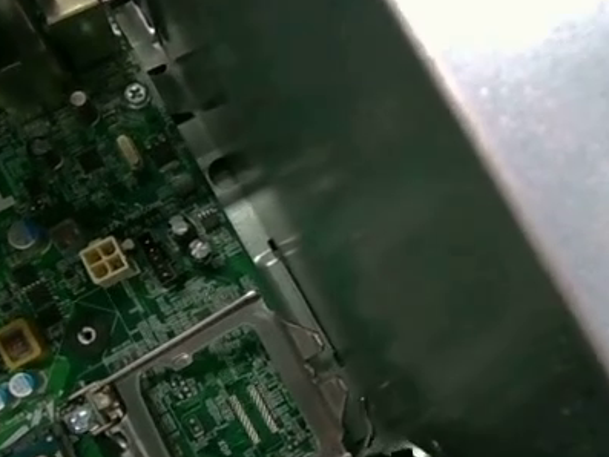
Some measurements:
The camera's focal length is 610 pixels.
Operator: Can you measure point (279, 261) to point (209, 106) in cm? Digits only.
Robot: 5.0
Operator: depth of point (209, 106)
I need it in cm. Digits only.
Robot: 16.8
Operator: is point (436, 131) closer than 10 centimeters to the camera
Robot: yes
